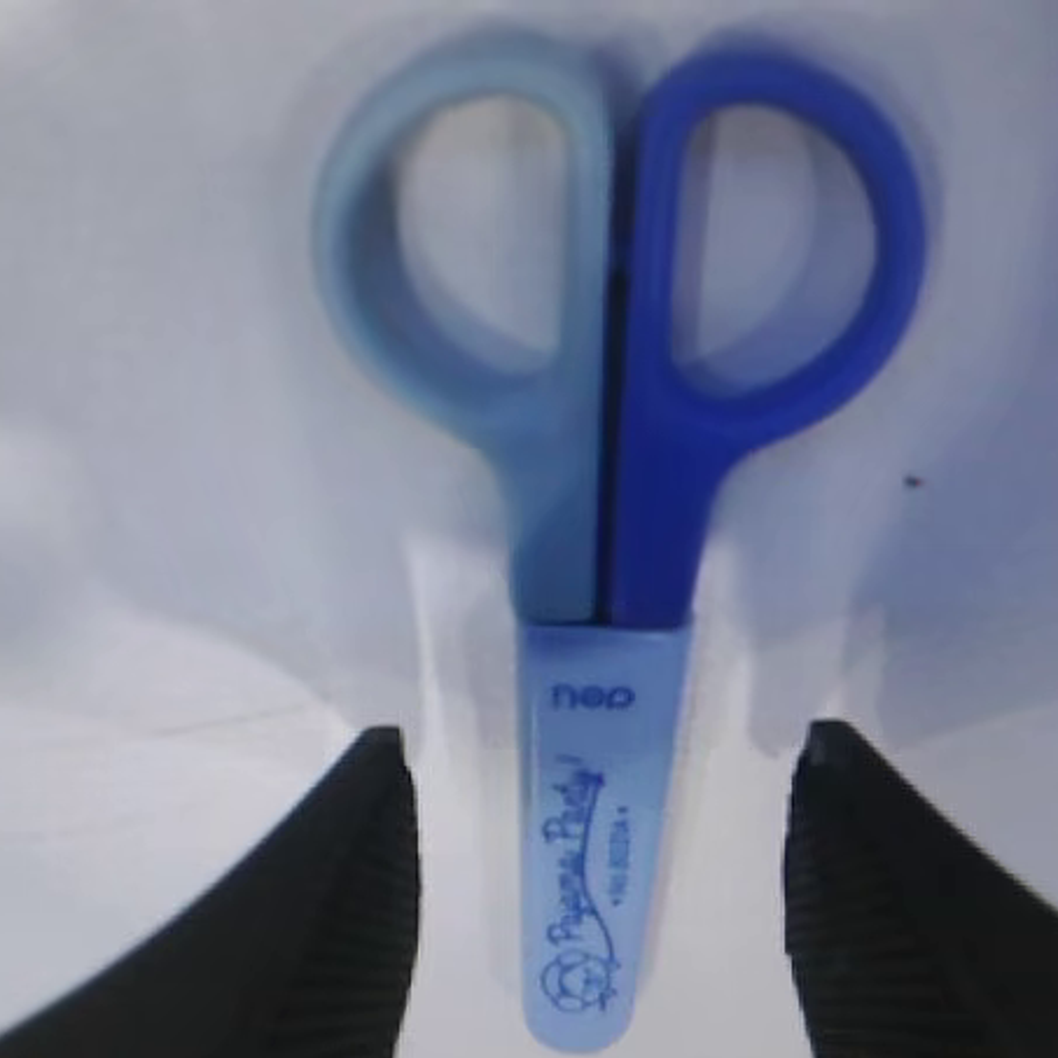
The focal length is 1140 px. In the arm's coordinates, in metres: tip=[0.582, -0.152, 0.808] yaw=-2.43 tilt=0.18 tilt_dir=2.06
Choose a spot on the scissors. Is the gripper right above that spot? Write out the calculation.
Scissors: at (610, 461)
Where the gripper would land: (596, 736)
Error right in the picture ≈ 0.001 m
Error up in the picture ≈ 0.031 m
Picture right, in the arm's axes = (cos(yaw), sin(yaw)) = (cos(-2.43), sin(-2.43)) = (-0.757, -0.653)
Picture up, in the arm's axes = (-sin(yaw), cos(yaw)) = (0.653, -0.757)
Move = error right * picture right + error up * picture up = 0.001 * (-0.757, -0.653) + 0.031 * (0.653, -0.757) = (0.019, -0.024) m
New position = tip + move = (0.582, -0.152) + (0.019, -0.024) = (0.601, -0.176) m
Length of the move = sqrt(0.019^2 + (-0.024)^2) = 0.031 m
Lined up (within 0.02 m)? 0.031 >= 0.02, so no
